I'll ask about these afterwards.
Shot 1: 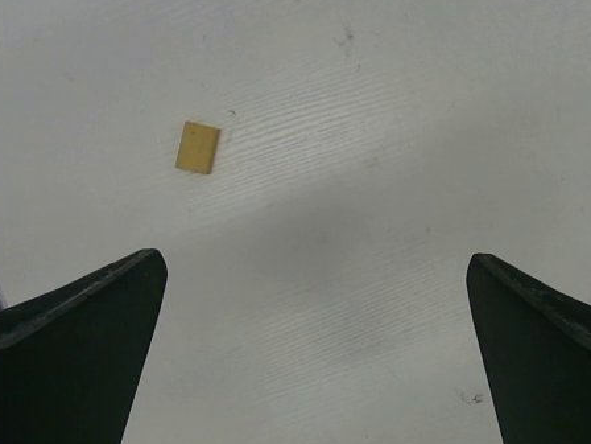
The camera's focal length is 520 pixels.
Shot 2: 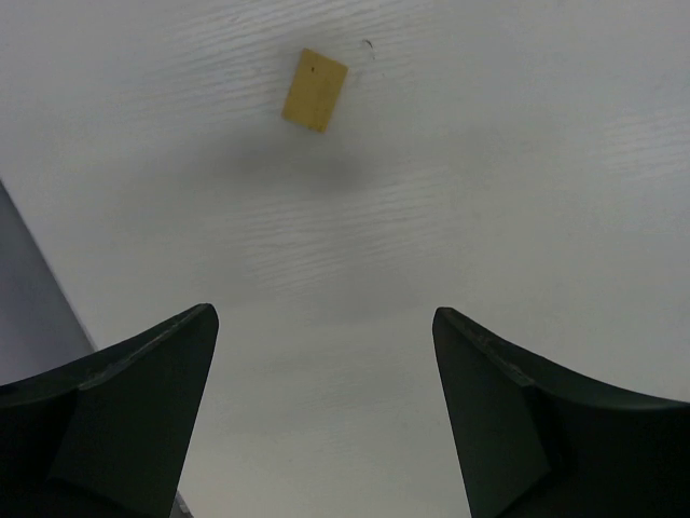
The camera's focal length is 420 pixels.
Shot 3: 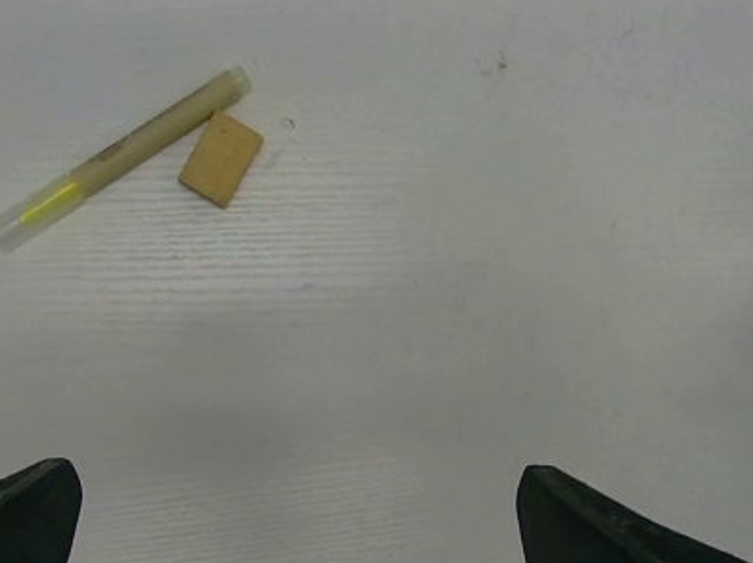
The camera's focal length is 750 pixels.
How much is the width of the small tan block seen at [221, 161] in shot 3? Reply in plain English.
Close to 0.023 m.
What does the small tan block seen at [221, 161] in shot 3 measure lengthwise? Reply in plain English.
About 0.034 m.
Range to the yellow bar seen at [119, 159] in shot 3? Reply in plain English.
It's about 0.297 m away.
